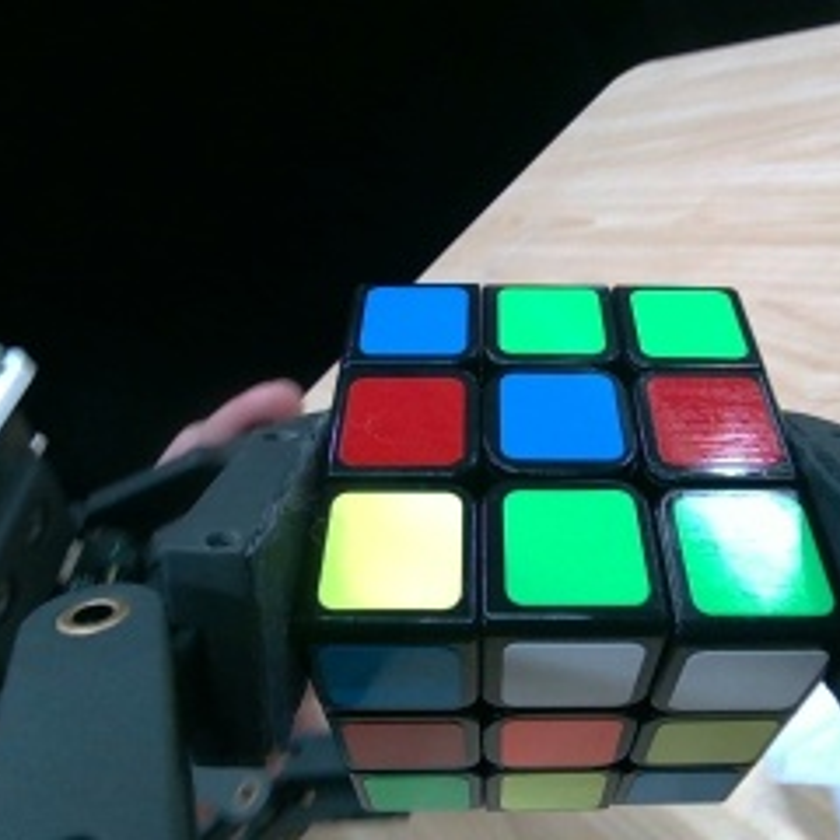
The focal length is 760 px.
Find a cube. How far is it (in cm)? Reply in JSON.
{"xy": [544, 526], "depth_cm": 8.8}
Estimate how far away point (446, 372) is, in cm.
10.9
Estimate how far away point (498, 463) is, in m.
0.093
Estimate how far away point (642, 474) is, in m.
0.094
